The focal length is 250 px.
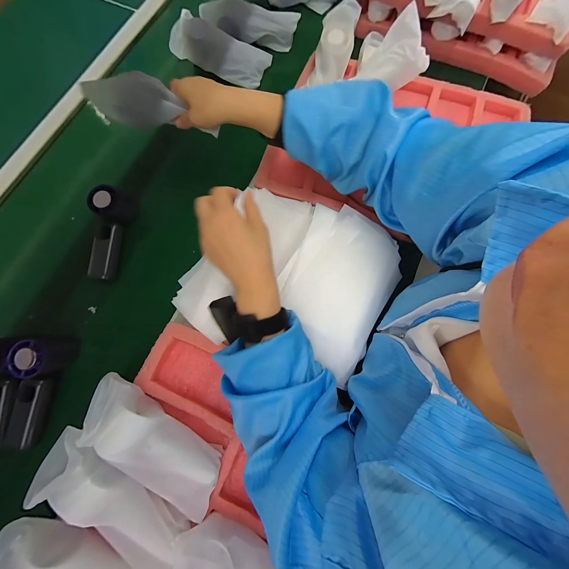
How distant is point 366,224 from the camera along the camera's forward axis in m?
0.39

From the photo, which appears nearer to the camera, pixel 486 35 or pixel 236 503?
pixel 236 503

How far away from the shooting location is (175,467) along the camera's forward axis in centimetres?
29.7

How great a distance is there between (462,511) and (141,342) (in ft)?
1.35

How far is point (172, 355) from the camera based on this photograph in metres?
0.37

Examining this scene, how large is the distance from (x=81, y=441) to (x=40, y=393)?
0.13 m

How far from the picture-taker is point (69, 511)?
262 millimetres

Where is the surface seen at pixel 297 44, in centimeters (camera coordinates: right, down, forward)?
(3.2, -56.5, 58.0)

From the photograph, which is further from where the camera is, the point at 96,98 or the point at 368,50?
the point at 368,50

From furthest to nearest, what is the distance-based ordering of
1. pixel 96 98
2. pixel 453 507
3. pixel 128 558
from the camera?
pixel 96 98, pixel 128 558, pixel 453 507

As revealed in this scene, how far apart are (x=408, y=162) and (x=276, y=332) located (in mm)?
247

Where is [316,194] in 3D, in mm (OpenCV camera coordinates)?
(55, -154, 422)

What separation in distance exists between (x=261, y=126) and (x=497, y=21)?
48.6 centimetres

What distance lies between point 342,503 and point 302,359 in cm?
13.3

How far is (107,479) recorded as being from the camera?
0.27 m

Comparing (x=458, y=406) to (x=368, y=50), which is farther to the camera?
(x=368, y=50)

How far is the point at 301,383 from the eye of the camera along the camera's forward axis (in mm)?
280

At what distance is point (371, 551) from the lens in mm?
158

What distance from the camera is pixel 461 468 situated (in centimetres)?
14.9

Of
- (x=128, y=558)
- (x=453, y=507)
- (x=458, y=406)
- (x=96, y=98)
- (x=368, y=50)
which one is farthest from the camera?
(x=368, y=50)

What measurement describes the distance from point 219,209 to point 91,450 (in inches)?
12.27

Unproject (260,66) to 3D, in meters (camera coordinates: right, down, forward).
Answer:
(-0.048, -0.440, 0.499)

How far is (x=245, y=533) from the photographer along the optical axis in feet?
0.96
